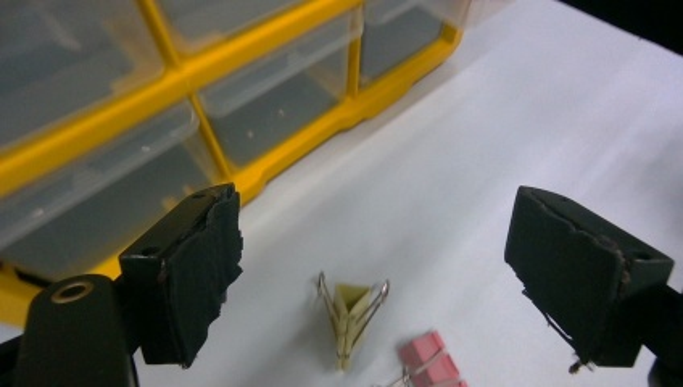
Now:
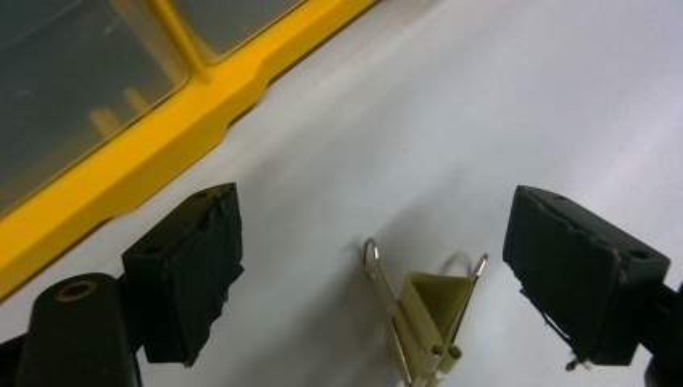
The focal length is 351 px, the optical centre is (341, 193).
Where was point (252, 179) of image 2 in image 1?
[251, 241]
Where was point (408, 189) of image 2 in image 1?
[348, 248]
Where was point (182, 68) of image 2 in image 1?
[218, 175]
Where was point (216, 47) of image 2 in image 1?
[238, 164]
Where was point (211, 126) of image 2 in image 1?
hidden
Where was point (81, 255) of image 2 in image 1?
hidden
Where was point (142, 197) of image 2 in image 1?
hidden
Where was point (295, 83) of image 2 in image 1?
[282, 182]
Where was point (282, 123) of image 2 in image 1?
[272, 207]
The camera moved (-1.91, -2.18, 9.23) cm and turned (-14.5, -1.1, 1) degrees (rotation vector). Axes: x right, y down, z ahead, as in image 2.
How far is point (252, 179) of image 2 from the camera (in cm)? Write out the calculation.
Match in image 1: (251, 241)
Lens distortion: small
Corrected for the turn = (251, 241) rotated by (14.5, 1.1, -1) degrees = (258, 153)
Parallax in y = 153 - 179 = -26 px
Pixels from centre = 153 - 193 = -40 px
Depth = (focal length * move down - pixels from centre * move ahead) / parallax = (351 * (-2.18) - (-40) * 9.23) / (-26) = (-765.18 - (-369.2)) / (-26) = -395.98 / (-26) = 15.2 cm
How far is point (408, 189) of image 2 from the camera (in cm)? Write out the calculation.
Match in image 1: (348, 248)
Lens distortion: small
Corrected for the turn = (348, 248) rotated by (14.5, 1.1, -1) degrees = (355, 158)
Parallax in x = 355 - 408 = -53 px
Pixels from centre = 355 - 341 = 14 px
Depth = (focal length * move right - pixels from centre * move ahead) / parallax = (351 * (-1.91) - 14 * 9.23) / (-53) = (-670.41 - 129.22) / (-53) = -799.63 / (-53) = 15.1 cm
